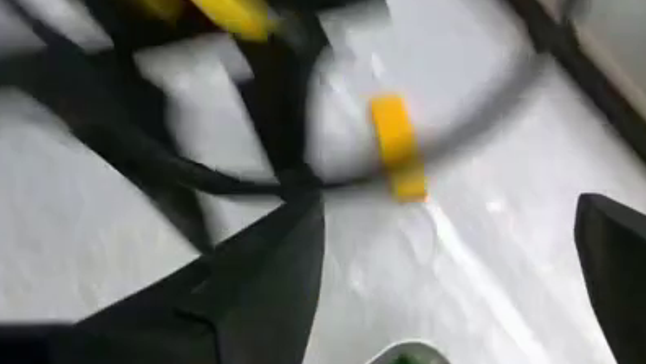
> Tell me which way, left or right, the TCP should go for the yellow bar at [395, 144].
Left
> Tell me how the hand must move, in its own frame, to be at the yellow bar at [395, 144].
Left: 0.014 m / down: 0.087 m / forward: 0.258 m
